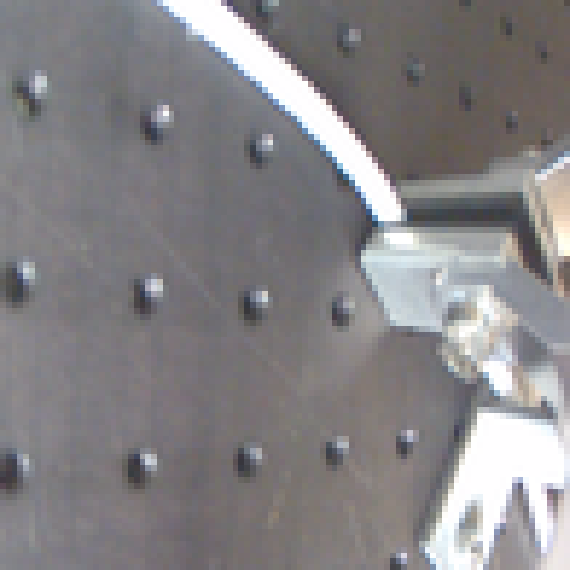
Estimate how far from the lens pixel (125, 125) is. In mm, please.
117mm
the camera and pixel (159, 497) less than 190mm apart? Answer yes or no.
yes
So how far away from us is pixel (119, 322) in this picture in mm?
116mm
